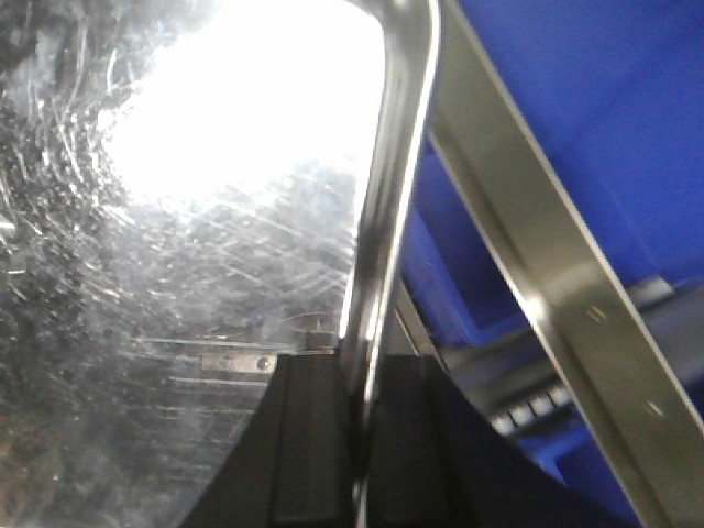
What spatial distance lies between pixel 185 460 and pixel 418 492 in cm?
12.6

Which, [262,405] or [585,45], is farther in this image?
[585,45]

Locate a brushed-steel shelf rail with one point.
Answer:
[550,275]

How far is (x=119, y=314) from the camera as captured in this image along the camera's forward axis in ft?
0.55

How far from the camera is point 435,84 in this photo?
6.08 inches

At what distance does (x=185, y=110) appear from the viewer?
16.3 cm

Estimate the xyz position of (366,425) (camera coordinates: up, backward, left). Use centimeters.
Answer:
(-3.1, -9.3, -0.3)

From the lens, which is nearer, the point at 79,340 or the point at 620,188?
the point at 79,340

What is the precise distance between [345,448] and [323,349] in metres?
0.08

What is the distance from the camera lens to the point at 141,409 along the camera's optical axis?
6.82 inches

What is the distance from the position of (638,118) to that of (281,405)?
27.8 centimetres

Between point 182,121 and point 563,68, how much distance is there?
244 millimetres

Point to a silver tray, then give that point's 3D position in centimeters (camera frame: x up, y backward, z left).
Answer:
(166,329), at (-2.6, -16.9, 5.7)

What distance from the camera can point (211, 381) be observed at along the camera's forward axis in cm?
17.5

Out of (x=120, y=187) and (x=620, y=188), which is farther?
(x=620, y=188)

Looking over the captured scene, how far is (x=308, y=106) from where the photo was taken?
6.34 inches

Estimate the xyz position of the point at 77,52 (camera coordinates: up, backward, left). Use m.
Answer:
(0.056, -0.159, 0.079)

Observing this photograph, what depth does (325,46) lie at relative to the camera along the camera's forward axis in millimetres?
160

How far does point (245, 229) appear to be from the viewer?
165mm
